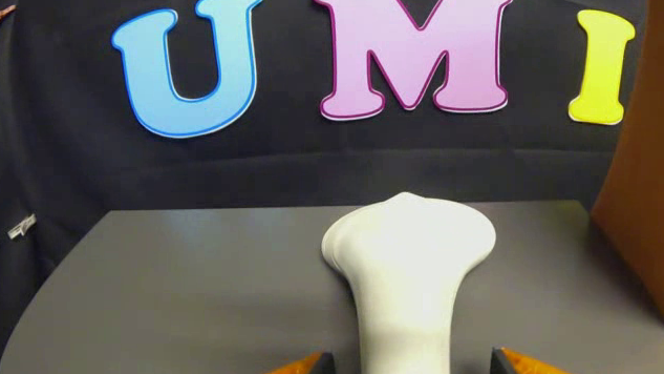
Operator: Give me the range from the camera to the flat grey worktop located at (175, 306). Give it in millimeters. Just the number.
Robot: 212
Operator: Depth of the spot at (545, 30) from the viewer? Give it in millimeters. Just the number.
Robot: 499
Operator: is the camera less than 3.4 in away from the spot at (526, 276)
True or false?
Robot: False
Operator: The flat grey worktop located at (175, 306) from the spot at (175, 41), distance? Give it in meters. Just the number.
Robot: 0.556
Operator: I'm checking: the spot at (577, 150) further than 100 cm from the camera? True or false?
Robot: False
